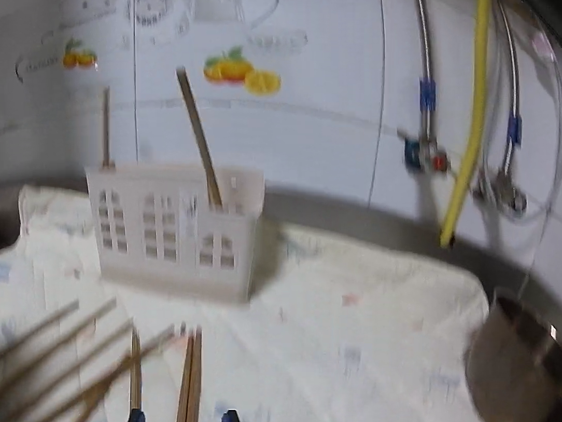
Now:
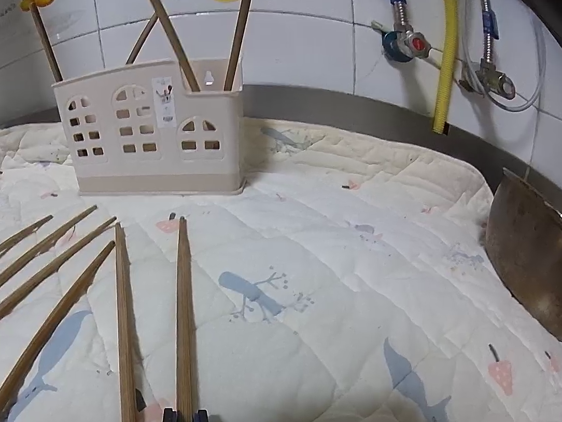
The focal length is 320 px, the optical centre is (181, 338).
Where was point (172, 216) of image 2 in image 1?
[183, 326]
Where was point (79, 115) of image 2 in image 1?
[108, 207]
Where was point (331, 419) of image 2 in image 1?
out of view
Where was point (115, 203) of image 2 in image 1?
[133, 300]
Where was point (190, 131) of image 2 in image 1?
[209, 244]
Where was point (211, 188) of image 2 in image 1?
[221, 299]
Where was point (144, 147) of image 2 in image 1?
[165, 252]
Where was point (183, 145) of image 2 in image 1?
[200, 256]
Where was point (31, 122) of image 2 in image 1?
[61, 187]
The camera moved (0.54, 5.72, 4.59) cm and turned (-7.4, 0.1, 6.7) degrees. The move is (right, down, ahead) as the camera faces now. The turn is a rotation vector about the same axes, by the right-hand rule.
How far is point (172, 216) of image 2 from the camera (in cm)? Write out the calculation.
Same point in image 1: (183, 326)
Lens distortion: too large to triangulate
Depth ~ 26.5 cm
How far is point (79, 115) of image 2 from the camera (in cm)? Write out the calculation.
Same point in image 1: (108, 207)
Lens distortion: too large to triangulate
Depth ~ 26.1 cm
